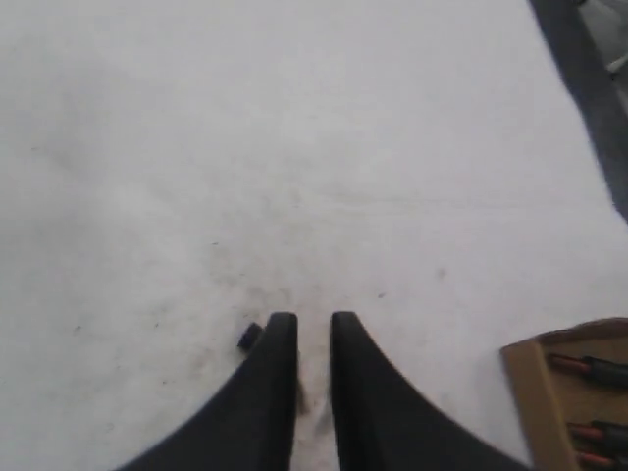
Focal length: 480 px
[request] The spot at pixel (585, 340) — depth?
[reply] approximately 36.8 centimeters
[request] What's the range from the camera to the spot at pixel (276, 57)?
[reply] approximately 39.6 centimeters
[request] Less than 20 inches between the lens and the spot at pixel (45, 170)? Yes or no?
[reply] yes
